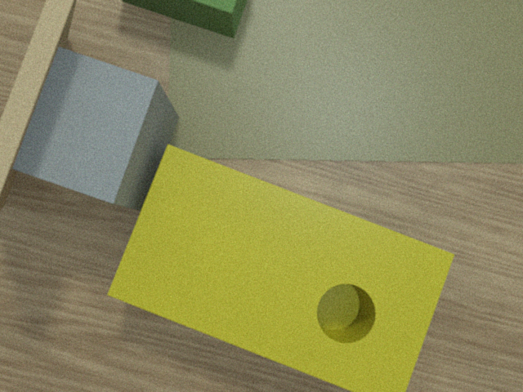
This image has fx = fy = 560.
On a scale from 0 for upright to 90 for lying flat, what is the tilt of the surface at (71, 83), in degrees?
90
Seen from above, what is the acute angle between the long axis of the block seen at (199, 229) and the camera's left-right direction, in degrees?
21
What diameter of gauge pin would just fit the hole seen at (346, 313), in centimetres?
3.7
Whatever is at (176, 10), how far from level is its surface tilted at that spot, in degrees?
90
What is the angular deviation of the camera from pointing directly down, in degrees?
5
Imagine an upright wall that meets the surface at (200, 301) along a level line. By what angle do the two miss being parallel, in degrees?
90
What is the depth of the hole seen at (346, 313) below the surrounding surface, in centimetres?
5.4
